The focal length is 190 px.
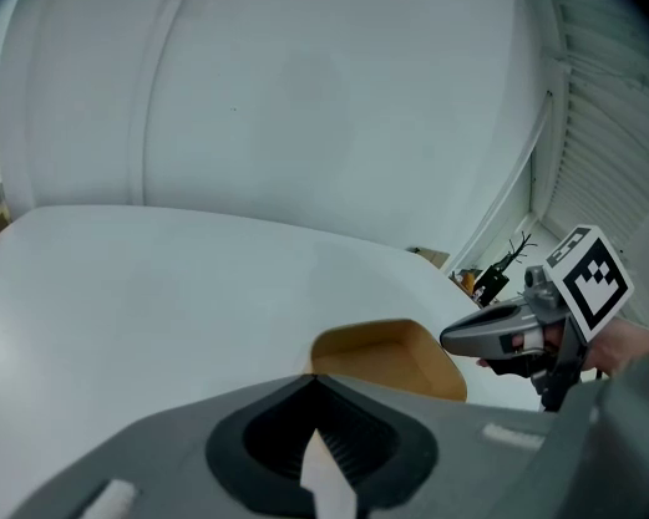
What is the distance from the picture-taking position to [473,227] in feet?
4.137

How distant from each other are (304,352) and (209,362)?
95mm

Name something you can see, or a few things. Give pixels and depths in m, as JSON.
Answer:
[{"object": "container", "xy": [391, 354], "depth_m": 0.183}]

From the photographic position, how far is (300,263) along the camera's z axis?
1.057ft

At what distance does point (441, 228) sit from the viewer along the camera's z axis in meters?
0.983

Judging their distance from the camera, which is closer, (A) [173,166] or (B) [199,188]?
(A) [173,166]

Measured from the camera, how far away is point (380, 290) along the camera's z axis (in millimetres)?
352

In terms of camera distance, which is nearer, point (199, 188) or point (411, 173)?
point (199, 188)

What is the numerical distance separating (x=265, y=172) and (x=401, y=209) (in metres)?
0.532

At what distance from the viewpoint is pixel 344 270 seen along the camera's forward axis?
14.09 inches

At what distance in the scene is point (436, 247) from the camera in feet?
3.580

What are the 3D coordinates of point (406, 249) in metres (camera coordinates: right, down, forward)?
(0.417, -0.056, 0.922)

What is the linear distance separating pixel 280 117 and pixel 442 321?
0.549m

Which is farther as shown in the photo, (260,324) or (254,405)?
(260,324)

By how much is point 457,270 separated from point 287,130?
2710 mm

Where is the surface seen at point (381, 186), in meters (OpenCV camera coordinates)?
(0.189, -0.245, 0.599)

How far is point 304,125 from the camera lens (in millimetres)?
386

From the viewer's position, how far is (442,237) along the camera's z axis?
3.475 feet
